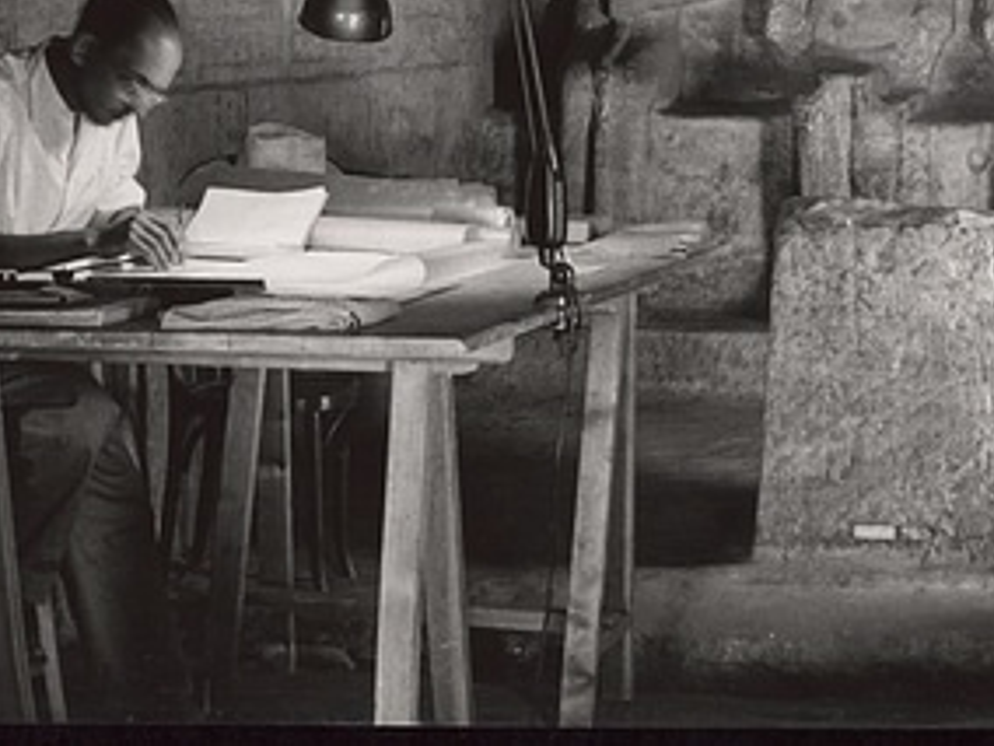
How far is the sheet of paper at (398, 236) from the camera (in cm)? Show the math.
Edge pixels: (311, 231), (509, 240)
True size ≈ 36.9 cm
Size in the image = √((509 − 311)² + (240 − 231)²) = 198 px
Focal length ≈ 2250 px
Depth = focal length × true size ÷ size in the image = 2250 × 36.9 ÷ 198 = 419.3 cm
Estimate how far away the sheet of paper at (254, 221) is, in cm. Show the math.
Edge pixels: (187, 223), (317, 222)
True size ≈ 24.2 cm
Size in the image = √((317 − 187)² + (223 − 222)²) = 130 px
Depth = focal length × true size ÷ size in the image = 2250 × 24.2 ÷ 130 = 418.8 cm
